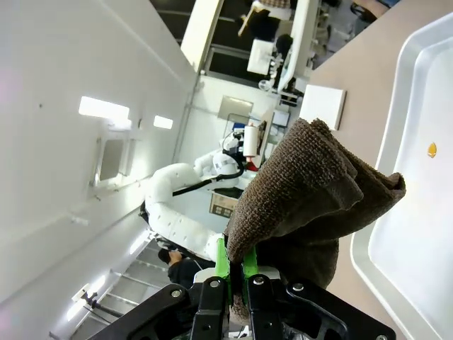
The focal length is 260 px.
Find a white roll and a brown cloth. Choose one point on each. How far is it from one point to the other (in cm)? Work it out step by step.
White roll: pixel (250, 134), depth: about 87.8 cm
Brown cloth: pixel (313, 194), depth: about 11.1 cm
Gap in the image plane: about 15.7 cm
Depth gap = 87.8 - 11.1 = 76.7 cm
Total distance = sqrt(gap in the image plane^2 + depth gap^2) = sqrt(15.7^2 + 76.7^2) = 78.3 cm
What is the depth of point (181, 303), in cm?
9.2
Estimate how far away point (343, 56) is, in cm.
65.0
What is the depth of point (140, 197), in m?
4.33
